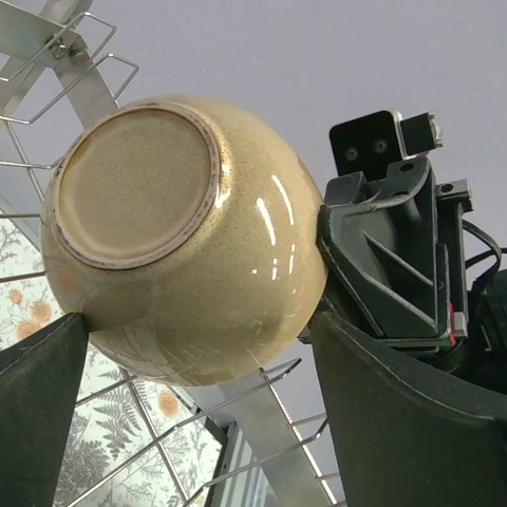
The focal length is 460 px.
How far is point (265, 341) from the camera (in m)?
0.153
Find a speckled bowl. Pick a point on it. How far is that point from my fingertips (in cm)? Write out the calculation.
Where the fingertips would meet: at (201, 315), depth ≈ 14.9 cm
Speckled bowl: at (179, 216), depth ≈ 13.9 cm
Forward = object depth - fingertip depth = 13.9 - 14.9 = -1.0 cm
Right of the fingertips ≈ -0.7 cm
Down from the fingertips ≈ -3.2 cm
Total distance = sqrt(forward^2 + right^2 + down^2) = sqrt((-1.0)^2 + (-0.7)^2 + (-3.2)^2) = 3.4 cm
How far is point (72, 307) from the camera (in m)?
0.150
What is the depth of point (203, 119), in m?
0.144
